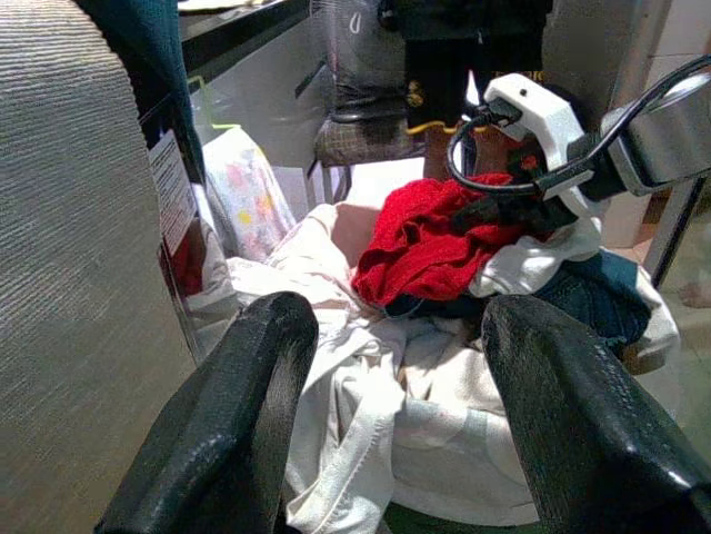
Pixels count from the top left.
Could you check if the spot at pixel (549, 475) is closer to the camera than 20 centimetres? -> yes
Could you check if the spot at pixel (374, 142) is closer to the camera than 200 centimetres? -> yes
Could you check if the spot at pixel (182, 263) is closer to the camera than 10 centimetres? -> no
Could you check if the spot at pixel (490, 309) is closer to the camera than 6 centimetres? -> no
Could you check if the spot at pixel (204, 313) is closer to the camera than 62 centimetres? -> yes
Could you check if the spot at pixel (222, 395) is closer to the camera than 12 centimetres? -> yes
